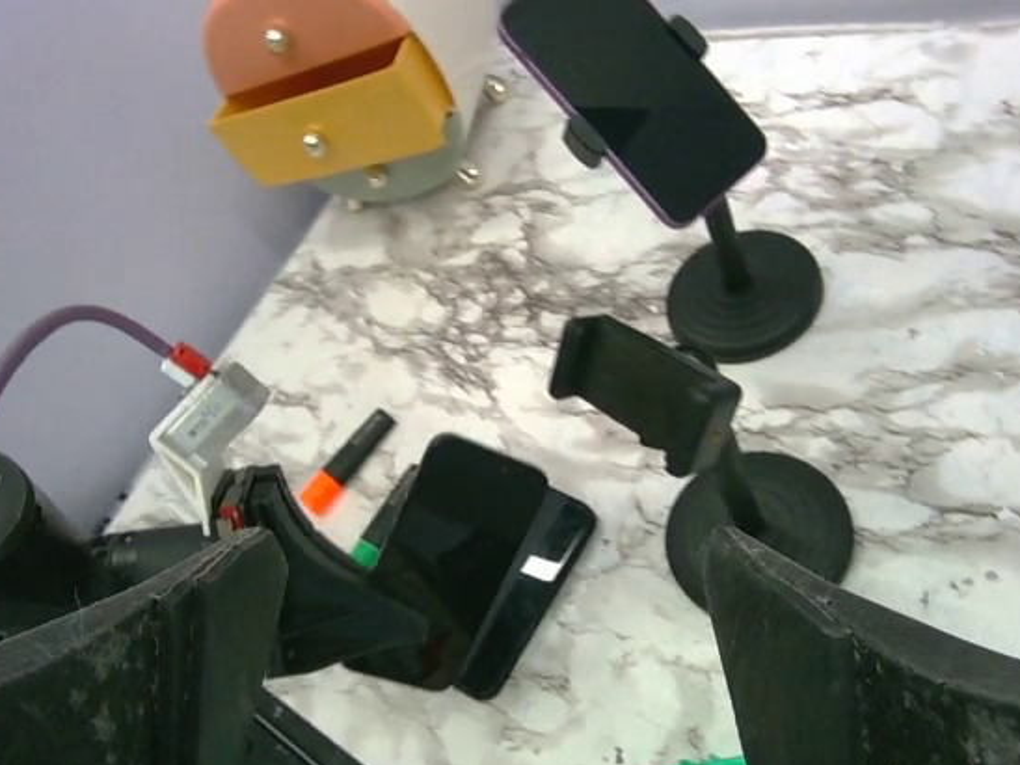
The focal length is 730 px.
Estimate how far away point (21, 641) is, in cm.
8.9
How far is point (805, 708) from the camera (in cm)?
9.8
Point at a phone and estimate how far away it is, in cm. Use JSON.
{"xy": [609, 60], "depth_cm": 37.1}
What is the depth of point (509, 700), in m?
0.478
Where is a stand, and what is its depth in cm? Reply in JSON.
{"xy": [745, 296], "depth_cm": 52.3}
